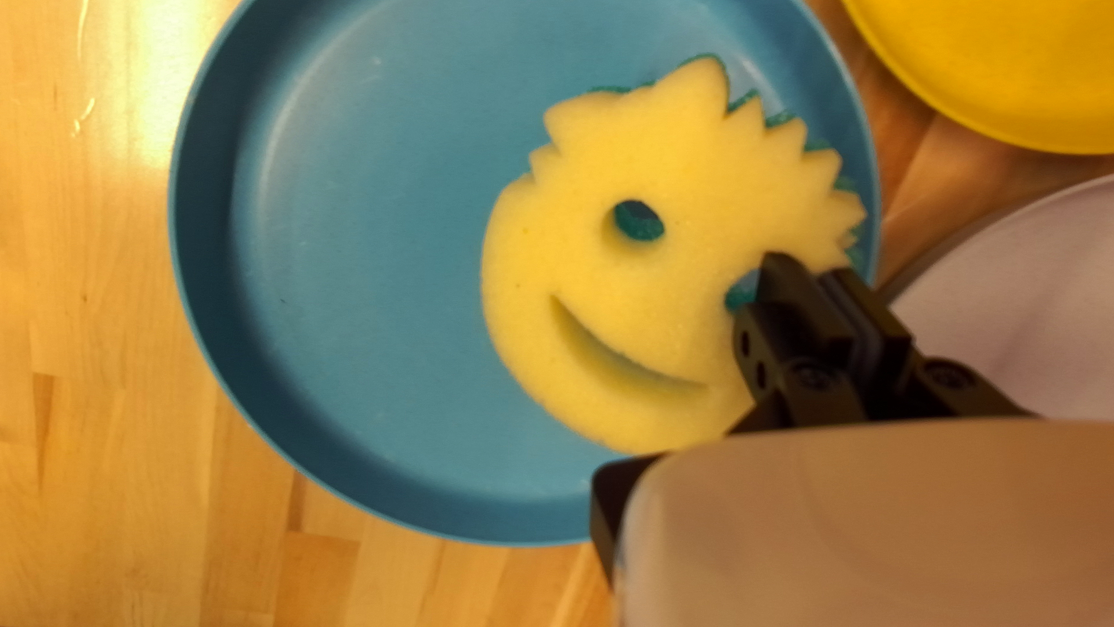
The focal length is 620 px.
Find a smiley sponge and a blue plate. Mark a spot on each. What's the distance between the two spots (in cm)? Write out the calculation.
Smiley sponge: at (667, 190), depth ≈ 14.6 cm
Blue plate: at (361, 131), depth ≈ 21.6 cm
Offset in the image plane ≈ 10.0 cm
Depth offset = 21.6 - 14.6 = 7.0 cm
Total distance = √(offset in the image plane² + depth offset²) = √(10.0² + 7.0²) = 12.2 cm
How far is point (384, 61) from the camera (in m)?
0.208
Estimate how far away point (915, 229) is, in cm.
25.0
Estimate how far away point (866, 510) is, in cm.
6.8
